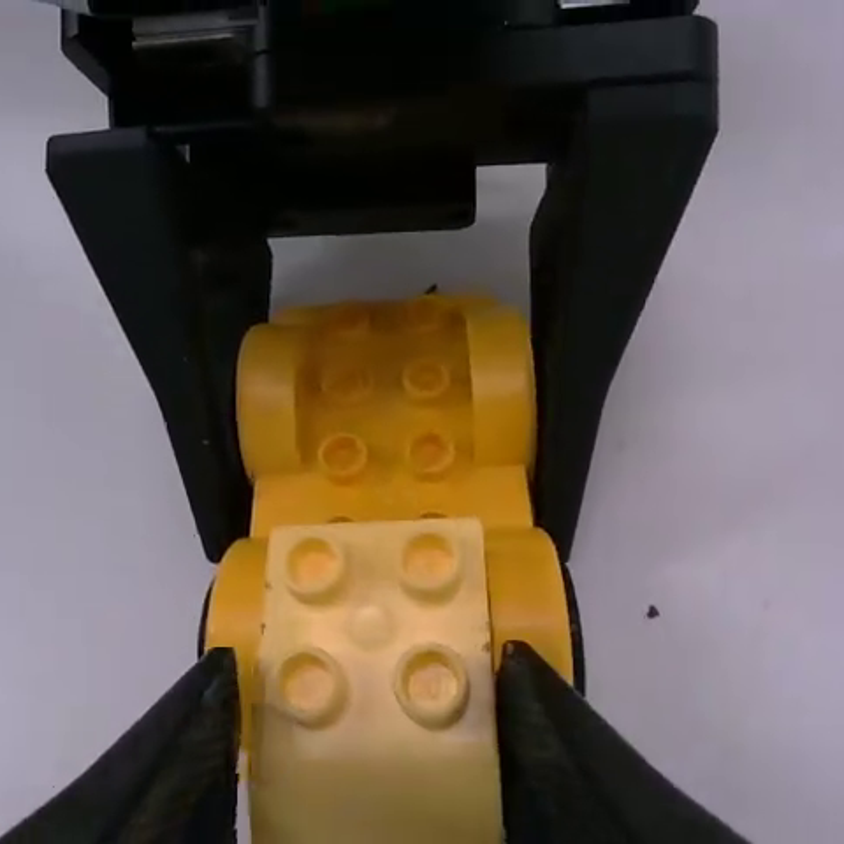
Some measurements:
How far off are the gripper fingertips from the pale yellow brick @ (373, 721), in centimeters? about 0.6 centimeters
